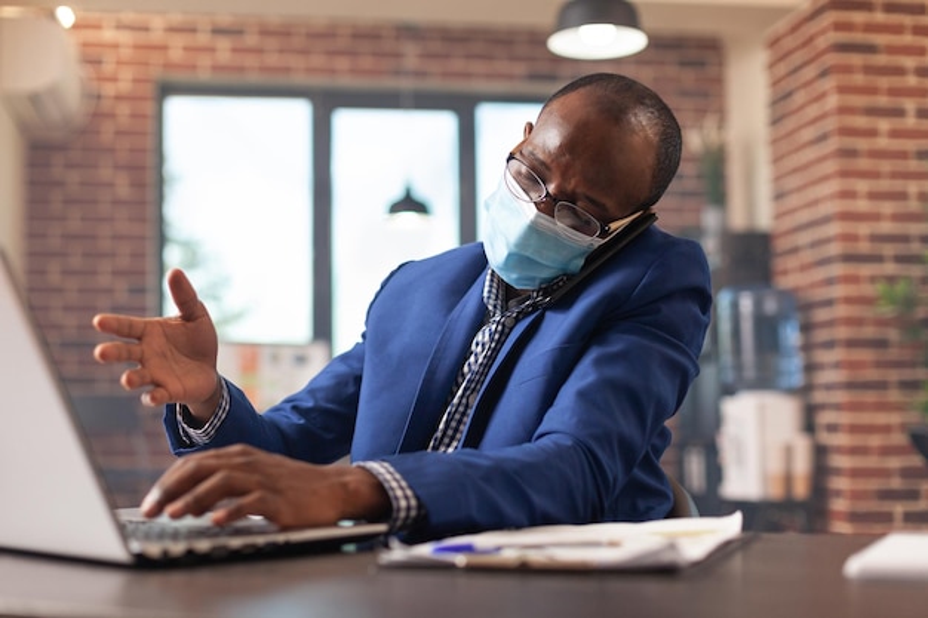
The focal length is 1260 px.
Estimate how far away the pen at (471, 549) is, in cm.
93.6
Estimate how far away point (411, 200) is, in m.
6.453
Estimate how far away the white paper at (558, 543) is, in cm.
93.7
